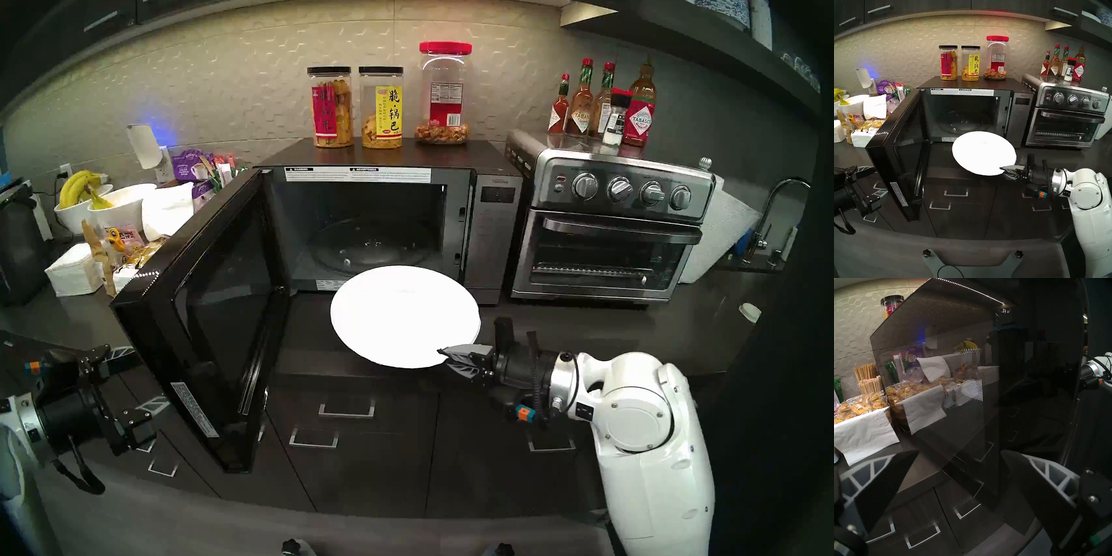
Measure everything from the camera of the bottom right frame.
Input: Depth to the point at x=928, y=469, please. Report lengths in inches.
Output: roughly 11.7 in
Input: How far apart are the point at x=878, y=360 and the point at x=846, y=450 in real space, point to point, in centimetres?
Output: roughly 26.3 cm
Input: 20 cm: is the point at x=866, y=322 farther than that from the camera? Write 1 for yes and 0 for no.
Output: 1
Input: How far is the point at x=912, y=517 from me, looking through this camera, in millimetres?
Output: roughly 301 mm
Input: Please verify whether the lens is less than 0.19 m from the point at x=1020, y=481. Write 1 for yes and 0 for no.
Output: 1
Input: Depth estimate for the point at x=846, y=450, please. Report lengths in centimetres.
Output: roughly 30.5 cm
